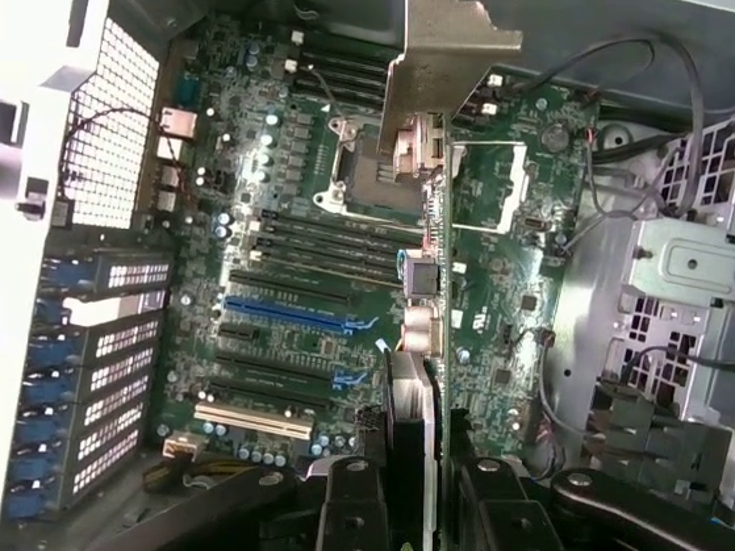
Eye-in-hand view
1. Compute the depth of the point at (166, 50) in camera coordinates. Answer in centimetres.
Around 34.8 centimetres.
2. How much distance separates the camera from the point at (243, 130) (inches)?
Around 15.1 inches.
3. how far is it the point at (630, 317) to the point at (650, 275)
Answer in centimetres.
Around 10.3 centimetres.
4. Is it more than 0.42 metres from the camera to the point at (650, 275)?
No.
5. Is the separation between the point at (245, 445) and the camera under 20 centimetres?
No.
